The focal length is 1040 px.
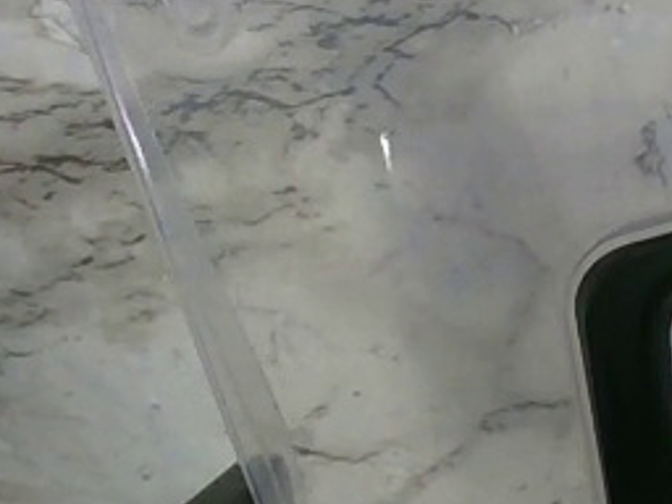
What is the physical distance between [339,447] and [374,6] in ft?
0.280

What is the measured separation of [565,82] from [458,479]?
0.269 ft

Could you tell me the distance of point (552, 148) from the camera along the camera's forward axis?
0.176 metres

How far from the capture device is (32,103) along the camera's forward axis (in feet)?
0.629

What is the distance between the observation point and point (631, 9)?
0.165 m

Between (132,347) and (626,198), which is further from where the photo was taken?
(132,347)

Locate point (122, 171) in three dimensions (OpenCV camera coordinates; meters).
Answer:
(-0.036, -0.014, 0.193)

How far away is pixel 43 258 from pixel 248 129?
0.047 meters

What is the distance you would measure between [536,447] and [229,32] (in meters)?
0.094

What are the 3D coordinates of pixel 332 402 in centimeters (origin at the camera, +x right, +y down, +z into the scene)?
(-0.1, 2.9, 20.3)

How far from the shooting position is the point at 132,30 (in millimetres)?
183

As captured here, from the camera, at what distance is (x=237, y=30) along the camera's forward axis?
179mm

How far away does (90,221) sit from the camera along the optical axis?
0.198m

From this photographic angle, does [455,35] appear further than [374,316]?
No

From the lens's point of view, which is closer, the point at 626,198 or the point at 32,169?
the point at 626,198

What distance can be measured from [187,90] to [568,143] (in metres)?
0.065

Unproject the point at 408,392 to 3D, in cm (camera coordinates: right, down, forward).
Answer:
(1.4, 2.7, 19.9)

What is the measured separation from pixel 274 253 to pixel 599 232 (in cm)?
5.9

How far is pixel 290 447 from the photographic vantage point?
0.209 meters

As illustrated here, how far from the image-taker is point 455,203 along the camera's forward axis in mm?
183

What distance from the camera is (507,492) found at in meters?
0.203
